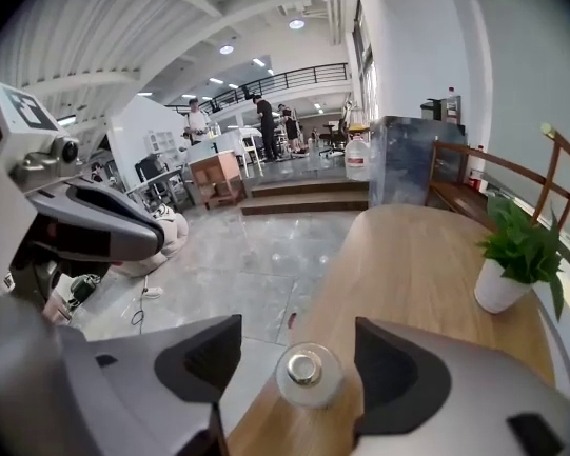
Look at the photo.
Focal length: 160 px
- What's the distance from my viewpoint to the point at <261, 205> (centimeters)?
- 190.5cm
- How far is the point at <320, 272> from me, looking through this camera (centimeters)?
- 96.0cm
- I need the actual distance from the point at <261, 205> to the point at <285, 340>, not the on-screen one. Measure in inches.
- 59.7in
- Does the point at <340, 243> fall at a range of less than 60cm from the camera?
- No
